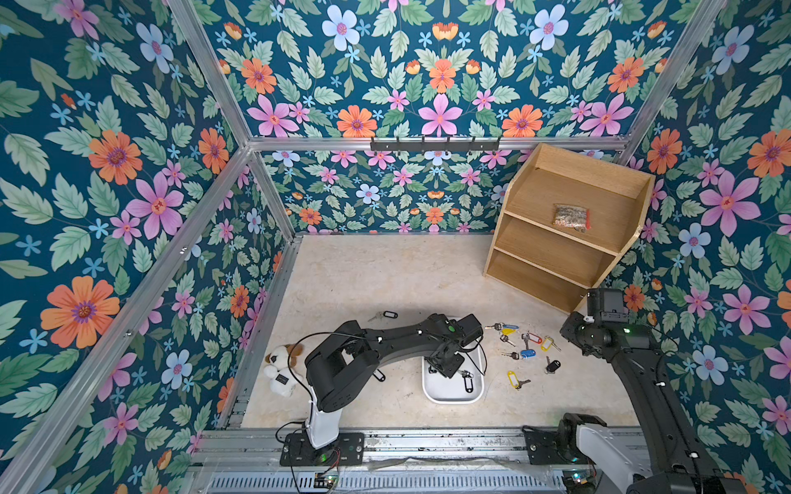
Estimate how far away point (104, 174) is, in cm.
54.6
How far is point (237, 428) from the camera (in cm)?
80.3
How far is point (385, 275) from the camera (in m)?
1.102
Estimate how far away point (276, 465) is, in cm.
73.5
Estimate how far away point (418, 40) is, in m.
0.745
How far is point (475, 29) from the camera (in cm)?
72.7
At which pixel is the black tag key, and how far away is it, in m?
(389, 314), 0.994 m
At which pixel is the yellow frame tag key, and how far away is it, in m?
(517, 383), 0.850 m
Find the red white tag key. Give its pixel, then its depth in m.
(527, 336), 0.944 m
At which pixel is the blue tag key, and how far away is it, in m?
(530, 353), 0.911 m
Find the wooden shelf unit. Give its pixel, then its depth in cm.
(567, 215), 79.9 cm
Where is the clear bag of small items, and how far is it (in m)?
(579, 218), 0.787 m
